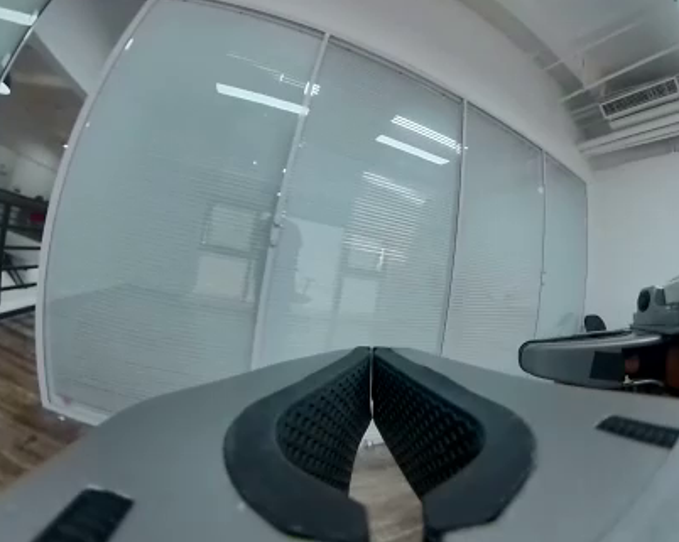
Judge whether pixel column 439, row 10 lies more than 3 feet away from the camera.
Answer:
yes
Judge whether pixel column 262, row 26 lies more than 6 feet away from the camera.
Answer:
no
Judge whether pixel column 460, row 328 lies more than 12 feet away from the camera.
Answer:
no
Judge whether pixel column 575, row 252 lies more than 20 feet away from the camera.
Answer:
no
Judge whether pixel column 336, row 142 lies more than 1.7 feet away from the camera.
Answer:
yes
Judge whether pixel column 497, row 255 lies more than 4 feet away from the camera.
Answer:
yes
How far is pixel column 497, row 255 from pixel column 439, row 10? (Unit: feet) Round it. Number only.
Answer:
7
